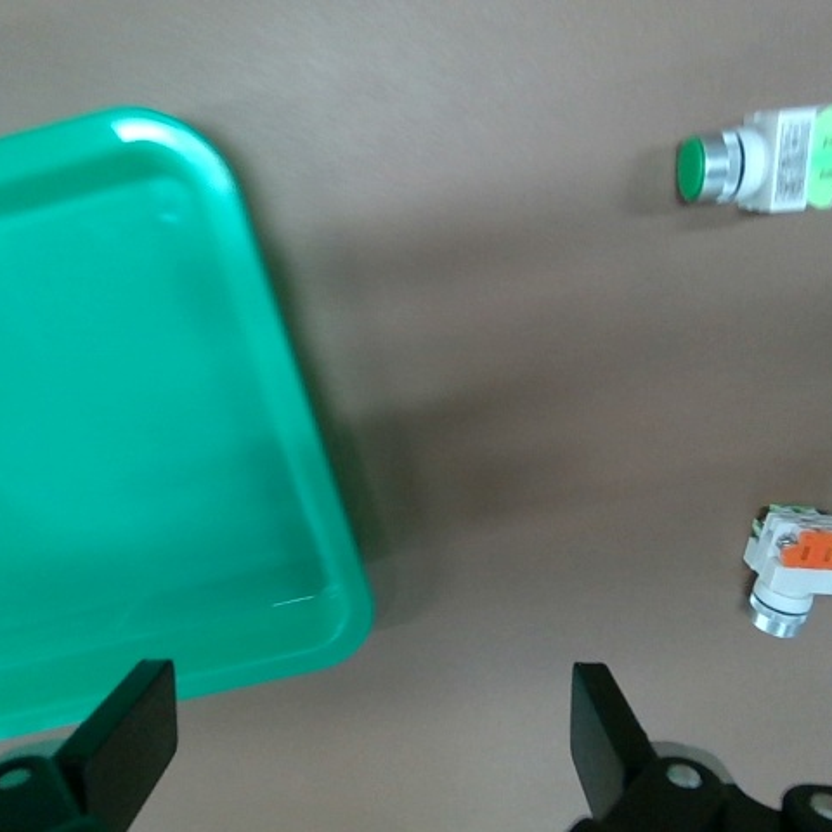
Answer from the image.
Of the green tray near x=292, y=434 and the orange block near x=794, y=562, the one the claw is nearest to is the green tray.
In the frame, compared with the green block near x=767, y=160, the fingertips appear lower.
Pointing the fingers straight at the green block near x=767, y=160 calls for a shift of 0.15 metres right and 0.16 metres up.
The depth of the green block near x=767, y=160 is 0.26 metres.
